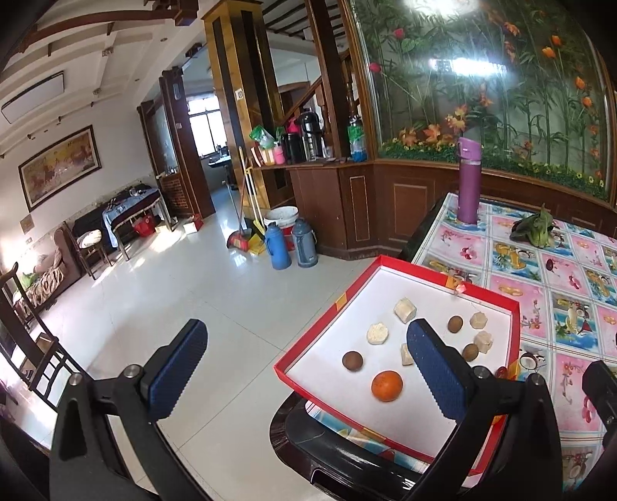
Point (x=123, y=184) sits 3389 mm from the camera.
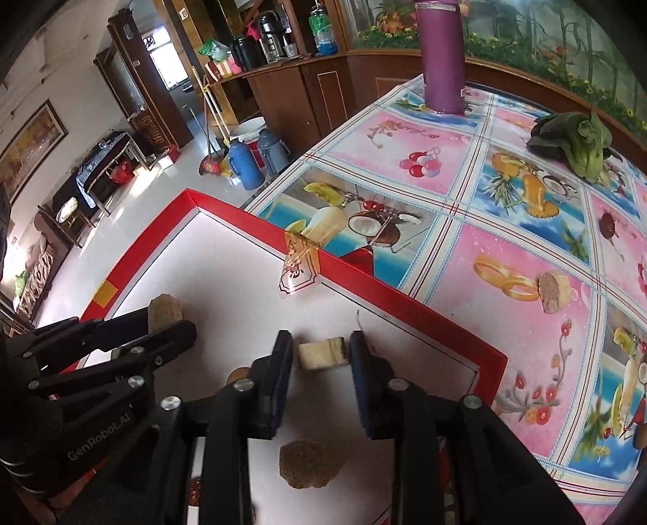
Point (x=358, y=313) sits 136 mm from the camera.
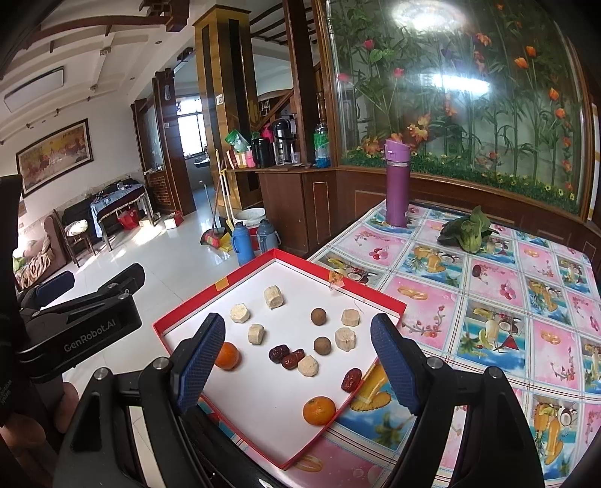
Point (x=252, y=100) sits 1845 mm from the camera.
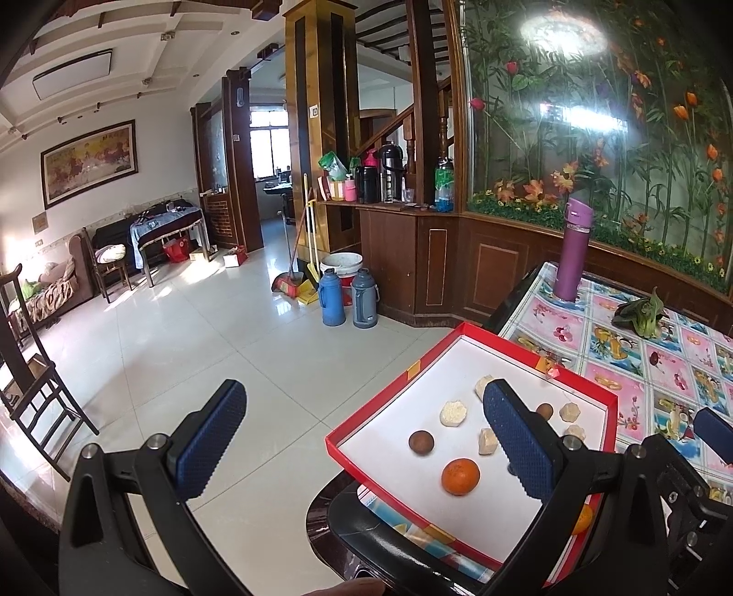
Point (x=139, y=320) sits 1976 mm from the camera.
